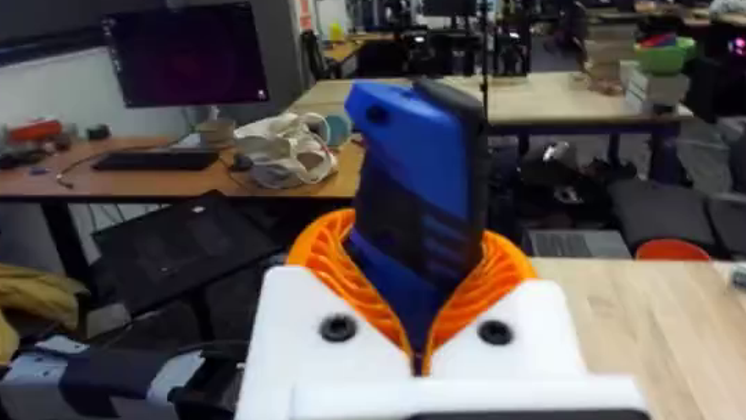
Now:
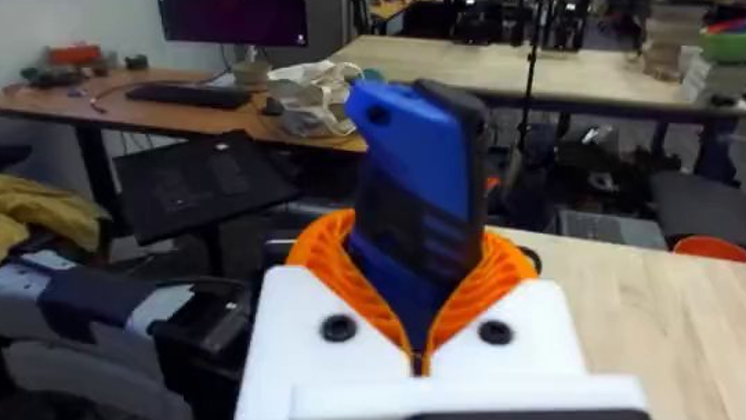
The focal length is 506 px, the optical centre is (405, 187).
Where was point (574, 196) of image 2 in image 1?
[542, 212]
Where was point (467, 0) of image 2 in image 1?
[416, 38]
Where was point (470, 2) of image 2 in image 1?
[419, 39]
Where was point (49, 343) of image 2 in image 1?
out of view
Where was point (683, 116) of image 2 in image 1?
[631, 126]
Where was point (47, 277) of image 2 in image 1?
[64, 361]
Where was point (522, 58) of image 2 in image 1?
[476, 88]
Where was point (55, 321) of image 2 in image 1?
[76, 401]
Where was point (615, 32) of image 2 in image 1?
[559, 51]
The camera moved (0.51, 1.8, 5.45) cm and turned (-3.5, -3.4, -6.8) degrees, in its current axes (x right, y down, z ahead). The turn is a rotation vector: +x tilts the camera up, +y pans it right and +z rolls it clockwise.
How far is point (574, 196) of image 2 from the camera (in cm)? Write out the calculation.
In image 1: (542, 212)
Lens distortion: small
Without the rotation = (542, 212) rotated by (3.5, 3.4, 6.8) degrees = (572, 199)
Parallax in y = 199 − 196 = 3 px, too small to triangulate
Depth ≈ 245.4 cm
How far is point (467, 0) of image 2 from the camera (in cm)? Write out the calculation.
In image 1: (416, 38)
Lens distortion: small
Without the rotation = (416, 38) rotated by (3.5, 3.4, 6.8) degrees = (466, 7)
Parallax in y = 7 − 0 = 7 px, too small to triangulate
Depth ≈ 312.5 cm
